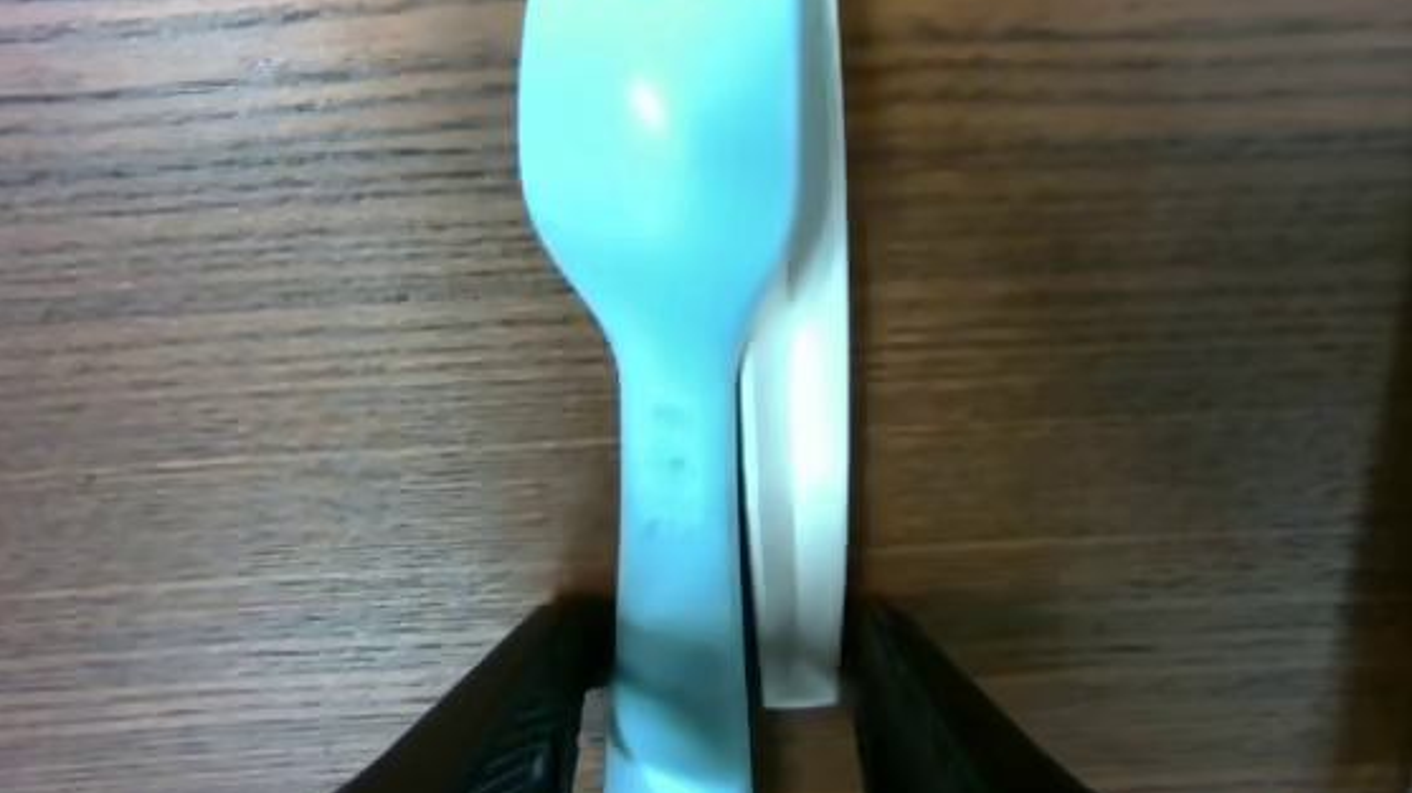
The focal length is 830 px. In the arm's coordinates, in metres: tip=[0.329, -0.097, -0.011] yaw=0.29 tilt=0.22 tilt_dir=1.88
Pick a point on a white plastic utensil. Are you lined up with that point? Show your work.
White plastic utensil: at (794, 373)
Where the gripper would land: (718, 645)
Offset right in the image ~ 0.008 m
Offset up in the image ~ 0.033 m
Image right, in the arm's axes = (cos(yaw), sin(yaw)) = (cos(0.29), sin(0.29)) = (0.958, 0.286)
Image up, in the arm's axes = (-sin(yaw), cos(yaw)) = (-0.286, 0.958)
Move = offset right * image right + offset up * image up = 0.008 * (0.958, 0.286) + 0.033 * (-0.286, 0.958) = (-0.002, 0.034) m
Target = tip + move = (0.329, -0.097) + (-0.002, 0.034) = (0.327, -0.063) m
Distance to move = sqrt((-0.002)**2 + 0.034**2) = 0.034 m
Lined up (within 0.02 m)? 0.034 >= 0.02, so no
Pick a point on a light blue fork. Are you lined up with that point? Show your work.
Light blue fork: at (660, 62)
Where the gripper would land: (718, 645)
Offset right in the image ~ -0.006 m
Offset up in the image ~ 0.063 m
Image right, in the arm's axes = (cos(yaw), sin(yaw)) = (cos(0.29), sin(0.29)) = (0.958, 0.286)
Image up, in the arm's axes = (-sin(yaw), cos(yaw)) = (-0.286, 0.958)
Move = offset right * image right + offset up * image up = -0.006 * (0.958, 0.286) + 0.063 * (-0.286, 0.958) = (-0.024, 0.059) m
Target = tip + move = (0.329, -0.097) + (-0.024, 0.059) = (0.305, -0.038) m
Distance to move = sqrt((-0.024)**2 + 0.059**2) = 0.064 m
Lined up (within 0.02 m)? 0.064 >= 0.02, so no
